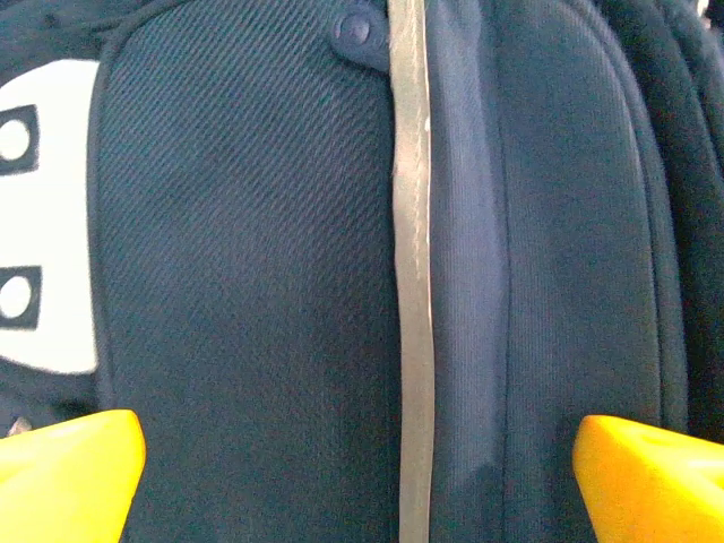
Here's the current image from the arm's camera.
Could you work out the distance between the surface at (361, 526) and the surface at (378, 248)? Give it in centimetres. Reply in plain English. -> Straight line: 7.2 cm.
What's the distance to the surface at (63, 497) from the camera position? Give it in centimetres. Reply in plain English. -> It's roughly 7.1 cm from the lens.
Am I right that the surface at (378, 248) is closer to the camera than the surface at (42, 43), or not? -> Yes
